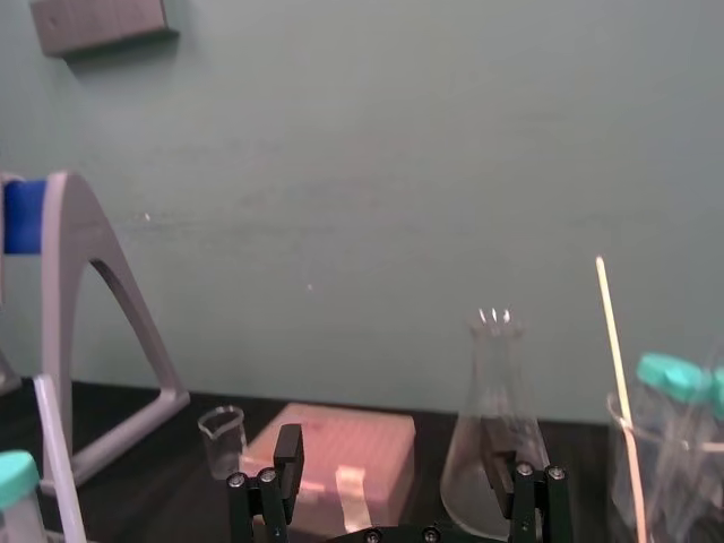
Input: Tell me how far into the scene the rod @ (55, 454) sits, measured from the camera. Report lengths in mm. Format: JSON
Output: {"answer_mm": 198}
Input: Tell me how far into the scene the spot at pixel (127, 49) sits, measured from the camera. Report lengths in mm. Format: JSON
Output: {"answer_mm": 752}
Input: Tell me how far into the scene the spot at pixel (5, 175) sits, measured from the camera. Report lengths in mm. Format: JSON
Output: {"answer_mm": 408}
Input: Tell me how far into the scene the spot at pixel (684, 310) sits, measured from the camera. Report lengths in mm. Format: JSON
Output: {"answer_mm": 601}
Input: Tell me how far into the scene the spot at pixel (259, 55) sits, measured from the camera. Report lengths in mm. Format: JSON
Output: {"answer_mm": 687}
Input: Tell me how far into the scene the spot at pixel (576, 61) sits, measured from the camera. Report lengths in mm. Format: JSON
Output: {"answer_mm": 565}
